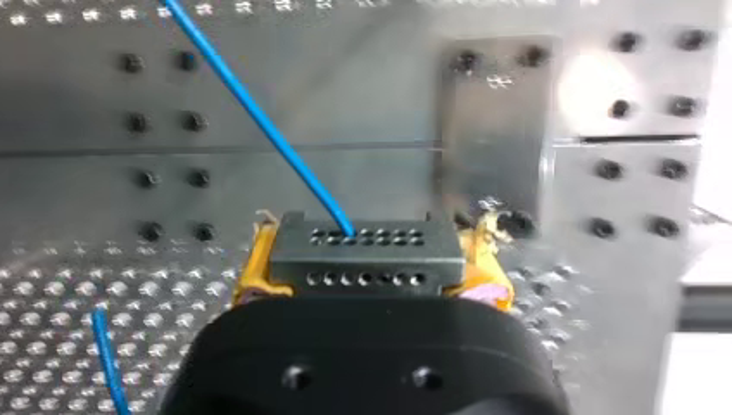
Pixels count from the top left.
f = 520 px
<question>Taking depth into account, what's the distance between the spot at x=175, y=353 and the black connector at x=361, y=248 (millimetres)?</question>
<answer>239 mm</answer>
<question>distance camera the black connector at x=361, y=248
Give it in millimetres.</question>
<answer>119 mm</answer>
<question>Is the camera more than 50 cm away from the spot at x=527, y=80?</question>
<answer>No</answer>
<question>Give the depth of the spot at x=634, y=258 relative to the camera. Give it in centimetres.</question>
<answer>27.0 cm</answer>
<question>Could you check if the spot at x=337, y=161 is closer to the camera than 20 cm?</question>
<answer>No</answer>
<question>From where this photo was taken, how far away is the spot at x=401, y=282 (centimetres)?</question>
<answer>11.8 cm</answer>
